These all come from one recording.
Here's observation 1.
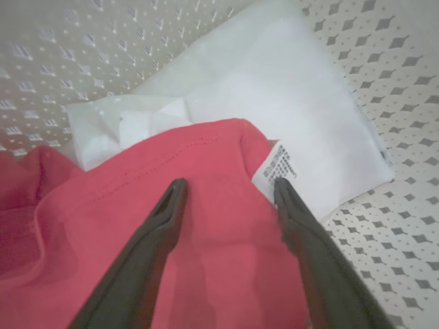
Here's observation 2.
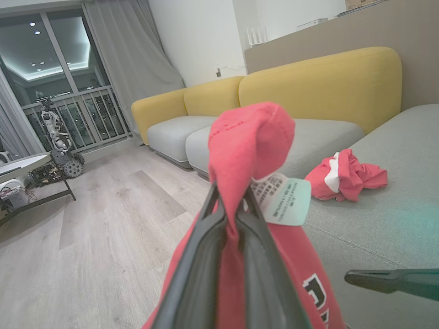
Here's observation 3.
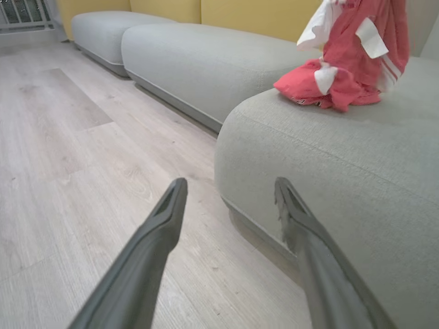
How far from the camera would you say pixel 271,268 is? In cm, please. 54.6 centimetres.
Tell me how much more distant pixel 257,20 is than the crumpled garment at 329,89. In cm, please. 87.9 centimetres.
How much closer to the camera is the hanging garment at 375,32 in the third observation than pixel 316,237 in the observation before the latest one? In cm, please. 20.0 centimetres.
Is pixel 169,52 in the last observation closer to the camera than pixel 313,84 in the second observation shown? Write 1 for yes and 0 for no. 1
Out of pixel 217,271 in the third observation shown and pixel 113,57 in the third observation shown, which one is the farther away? Pixel 113,57 in the third observation shown.
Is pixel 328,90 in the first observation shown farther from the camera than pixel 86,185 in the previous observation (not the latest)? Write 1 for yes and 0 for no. 0
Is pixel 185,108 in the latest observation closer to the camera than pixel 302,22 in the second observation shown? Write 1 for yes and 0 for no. 1
